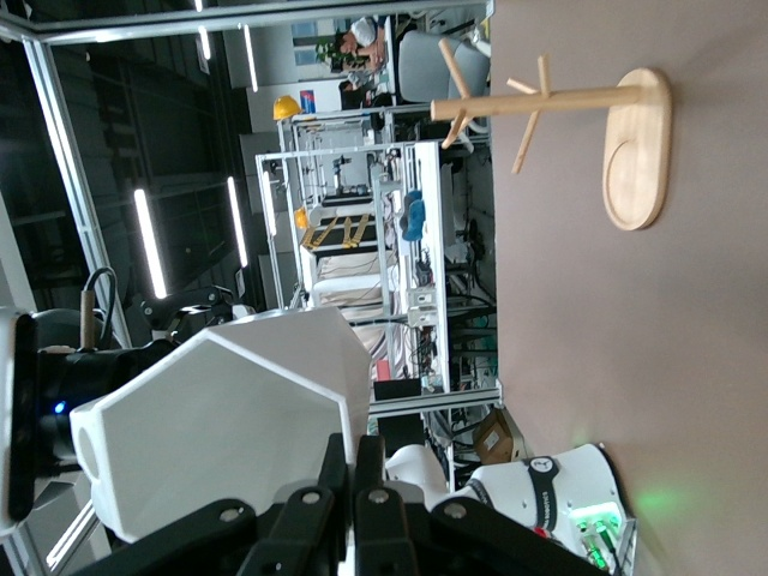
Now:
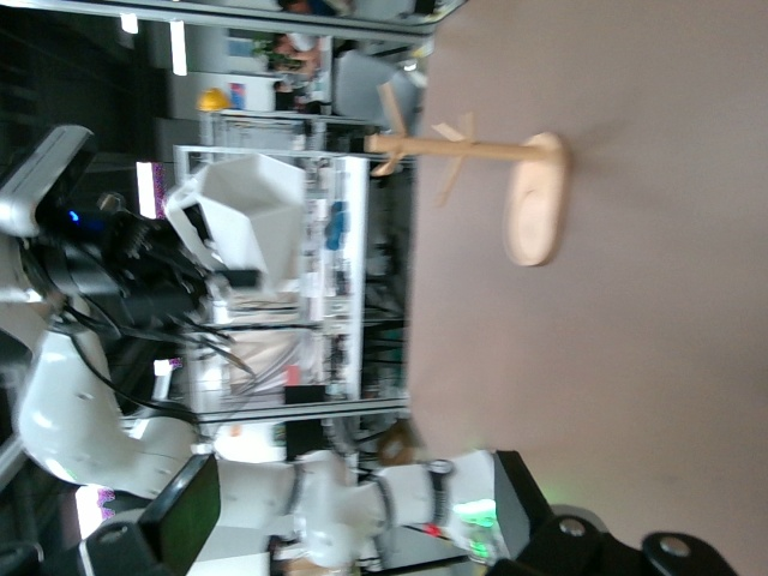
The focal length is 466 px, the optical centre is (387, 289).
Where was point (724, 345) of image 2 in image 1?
out of view
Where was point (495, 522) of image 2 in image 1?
[610, 527]
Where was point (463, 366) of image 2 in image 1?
[560, 351]
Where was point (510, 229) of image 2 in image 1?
[603, 191]
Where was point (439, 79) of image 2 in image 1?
[505, 34]
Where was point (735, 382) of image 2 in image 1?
out of view
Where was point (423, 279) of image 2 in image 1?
[506, 260]
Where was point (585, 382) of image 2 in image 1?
[716, 362]
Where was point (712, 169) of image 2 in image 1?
out of view
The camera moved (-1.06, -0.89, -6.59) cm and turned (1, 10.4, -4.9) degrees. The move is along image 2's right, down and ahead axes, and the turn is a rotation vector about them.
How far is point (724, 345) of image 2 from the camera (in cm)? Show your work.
Match in image 1: out of view, so can't triangulate
Depth by eye: about 46.0 cm
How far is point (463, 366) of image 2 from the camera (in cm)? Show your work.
Match in image 1: (560, 351)
Lens distortion: small
With the camera's turn undone = (560, 351) rotated by (-1, -10.4, 4.9) degrees = (463, 367)
Disparity in y = 367 - 366 = 1 px, too small to triangulate
Depth by eye: about 113.4 cm
